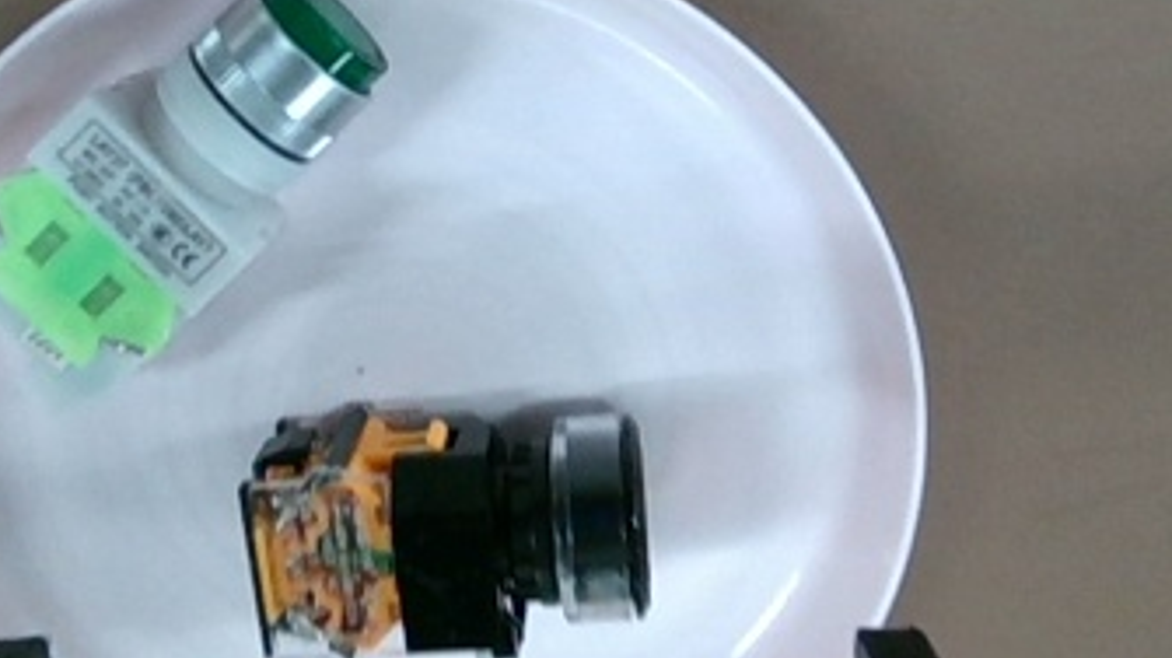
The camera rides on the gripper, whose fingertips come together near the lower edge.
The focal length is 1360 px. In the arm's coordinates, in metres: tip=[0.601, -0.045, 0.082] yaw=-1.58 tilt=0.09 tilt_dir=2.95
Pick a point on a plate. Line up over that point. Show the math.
Plate: pixel (586, 201)
Spot straight below the gripper: (482, 425)
Error right in the image: about 0.019 m
Error up in the image: about 0.036 m
Image right, in the arm's axes = (cos(yaw), sin(yaw)) = (cos(-1.58), sin(-1.58)) = (-0.009, -1.000)
Image up, in the arm's axes = (-sin(yaw), cos(yaw)) = (1.000, -0.009)
Move = error right * image right + error up * image up = 0.019 * (-0.009, -1.000) + 0.036 * (1.000, -0.009) = (0.036, -0.019) m
New position = tip + move = (0.601, -0.045) + (0.036, -0.019) = (0.637, -0.064) m
Length of the move = sqrt(0.036^2 + (-0.019)^2) = 0.041 m
Lined up before moving (within 0.02 m)? 0.041 >= 0.02, so no
